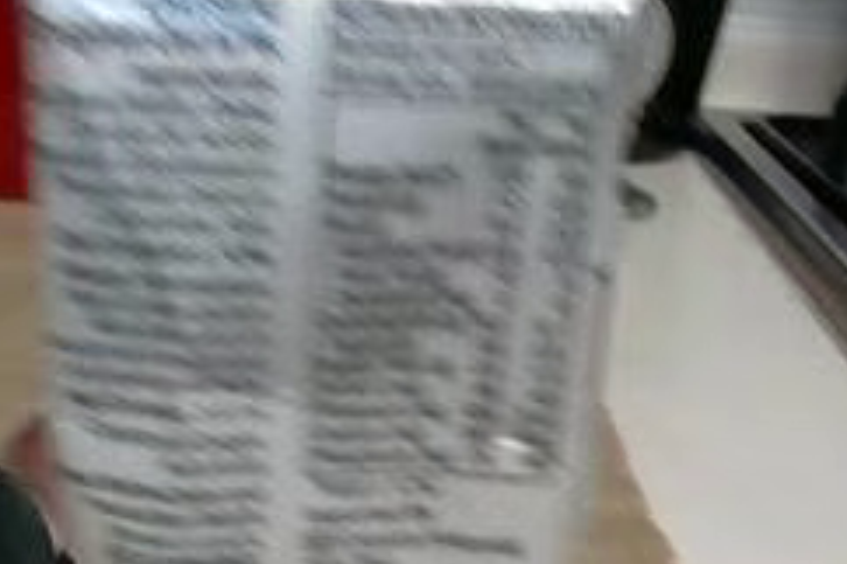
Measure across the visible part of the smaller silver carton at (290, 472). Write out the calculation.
Actual size ≈ 4.2 cm
Opposite edges: (64, 472), (586, 472)
Apparent size = 586 - 64 = 522 px
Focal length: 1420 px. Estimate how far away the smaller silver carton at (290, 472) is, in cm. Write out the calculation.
Distance from the camera = focal length × actual size / apparent size = 1420 × 4.2 / 522 = 11.4 cm
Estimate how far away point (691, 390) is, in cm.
29.8
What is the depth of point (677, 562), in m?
0.226
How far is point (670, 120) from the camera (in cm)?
47.5
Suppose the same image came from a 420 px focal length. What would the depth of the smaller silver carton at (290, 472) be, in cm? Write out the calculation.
Distance from the camera = focal length × actual size / apparent size = 420 × 4.2 / 522 = 3.4 cm
